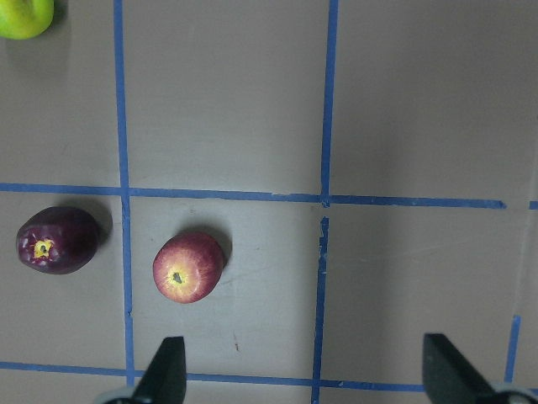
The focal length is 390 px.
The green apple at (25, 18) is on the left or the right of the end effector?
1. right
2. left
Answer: 2
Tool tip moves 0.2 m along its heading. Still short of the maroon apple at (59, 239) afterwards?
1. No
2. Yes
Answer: 2
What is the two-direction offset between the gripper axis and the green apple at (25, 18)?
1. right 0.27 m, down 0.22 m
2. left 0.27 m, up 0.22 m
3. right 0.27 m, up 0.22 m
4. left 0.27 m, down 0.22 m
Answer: 2
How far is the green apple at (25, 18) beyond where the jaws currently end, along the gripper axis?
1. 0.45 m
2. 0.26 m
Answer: 2
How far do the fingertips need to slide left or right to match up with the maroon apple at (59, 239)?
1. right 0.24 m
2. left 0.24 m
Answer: 2
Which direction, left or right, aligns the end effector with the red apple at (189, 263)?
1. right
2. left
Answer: 2
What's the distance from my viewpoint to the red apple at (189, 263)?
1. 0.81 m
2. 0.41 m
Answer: 2
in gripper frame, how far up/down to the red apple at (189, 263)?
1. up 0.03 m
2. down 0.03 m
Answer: 2
